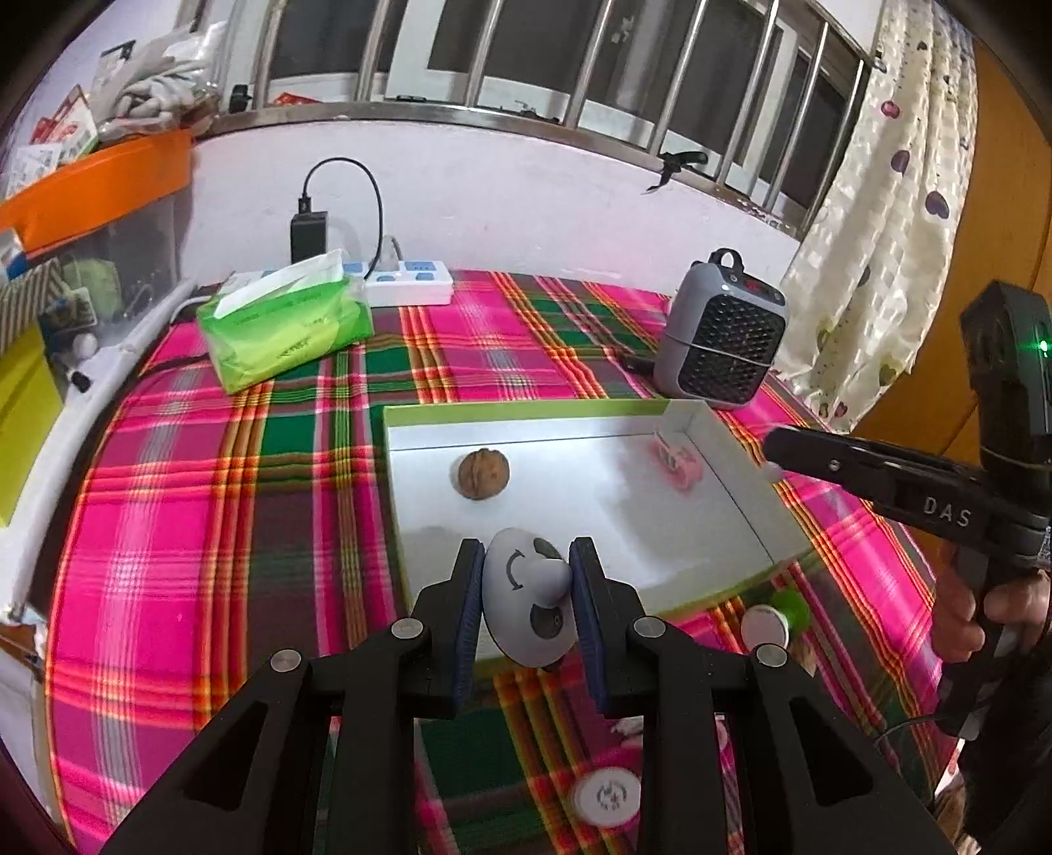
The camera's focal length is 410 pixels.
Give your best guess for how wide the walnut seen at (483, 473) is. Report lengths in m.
about 0.028 m
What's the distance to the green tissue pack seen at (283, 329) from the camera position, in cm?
about 26.1 cm
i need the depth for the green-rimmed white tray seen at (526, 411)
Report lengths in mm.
about 253 mm
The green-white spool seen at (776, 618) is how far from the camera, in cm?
about 17.3 cm
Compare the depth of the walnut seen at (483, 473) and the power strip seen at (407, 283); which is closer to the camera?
the walnut
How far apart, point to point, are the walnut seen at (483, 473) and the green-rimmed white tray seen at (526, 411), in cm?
about 5.7 cm
